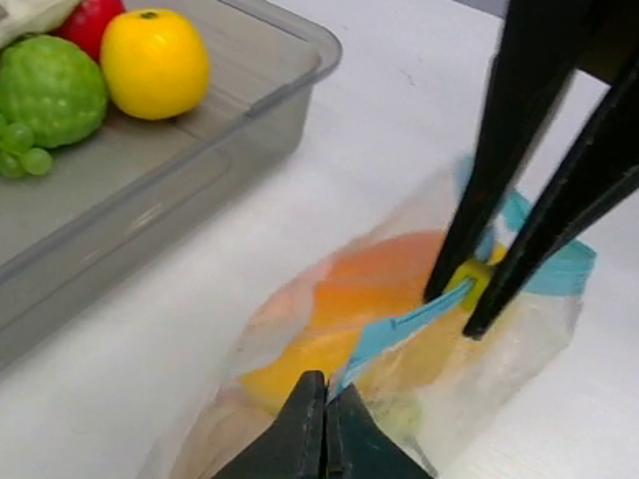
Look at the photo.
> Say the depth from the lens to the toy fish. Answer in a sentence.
Its depth is about 17.1 inches.
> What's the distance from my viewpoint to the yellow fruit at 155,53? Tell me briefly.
Maybe 17.9 inches.
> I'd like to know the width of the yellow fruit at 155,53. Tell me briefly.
Somewhere near 3.0 inches.
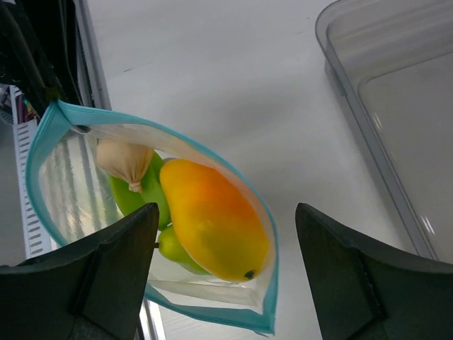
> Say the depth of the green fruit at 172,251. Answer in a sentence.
Its depth is about 9.2 inches.
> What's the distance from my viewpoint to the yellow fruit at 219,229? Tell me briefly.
Maybe 7.2 inches.
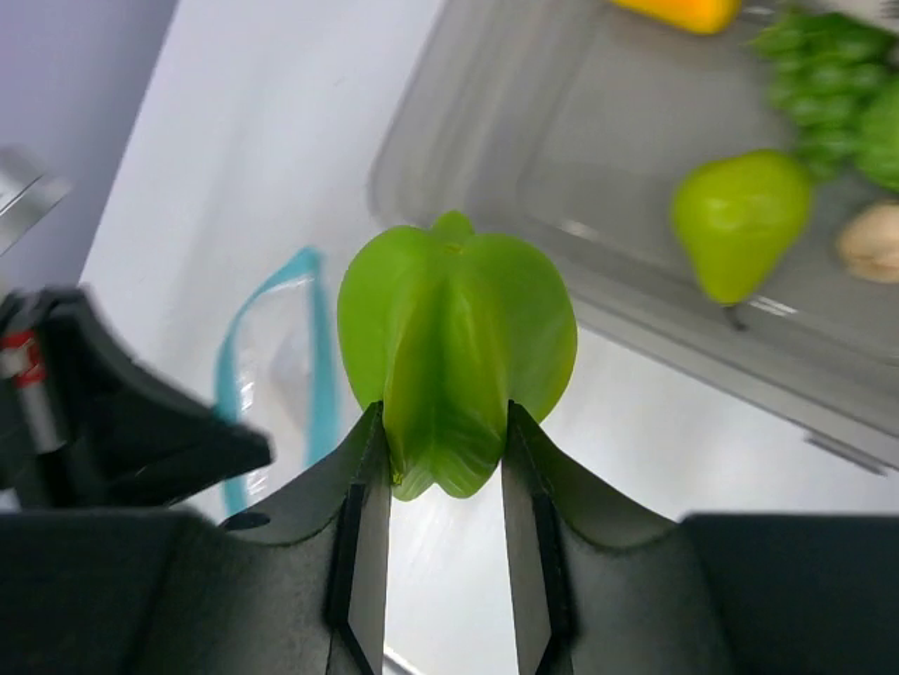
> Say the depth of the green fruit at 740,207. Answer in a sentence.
Its depth is about 12.2 inches.
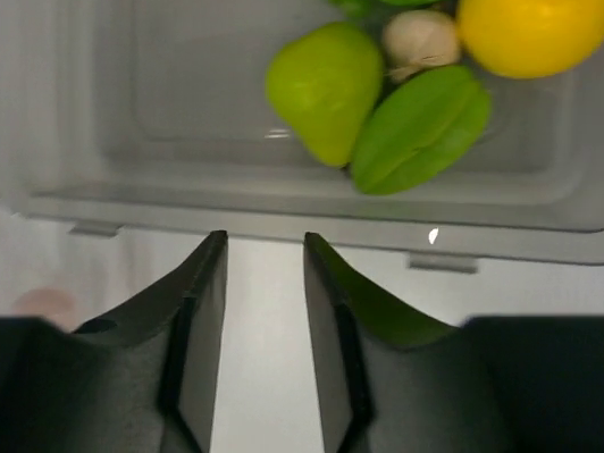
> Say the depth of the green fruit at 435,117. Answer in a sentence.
Its depth is about 10.1 inches.
